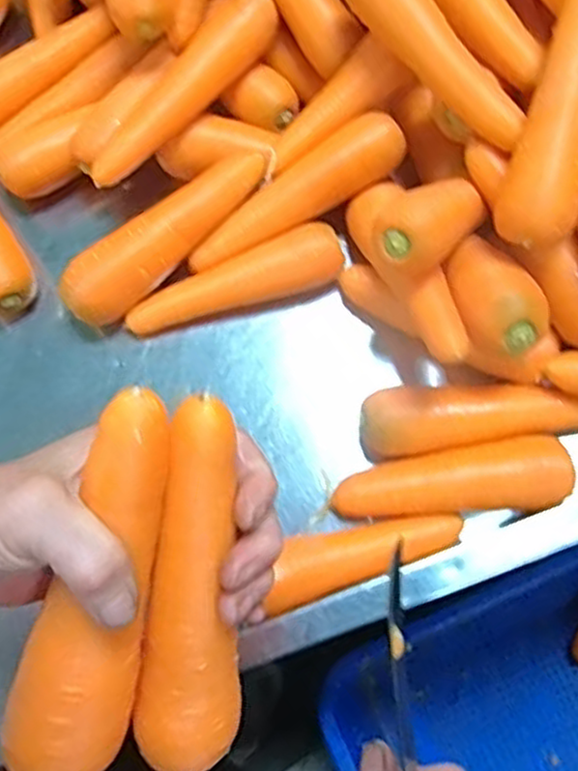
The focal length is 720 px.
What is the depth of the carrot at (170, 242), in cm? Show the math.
Opposite edges: (74, 316), (259, 152)
Physical size: about 18.2 cm
Size in pixels = sqrt((259 - 74)^2 + (316 - 152)^2) = 247 px
Distance from the camera = focal length * physical size / size in pixels = 720 * 18.2 / 247 = 53.1 cm
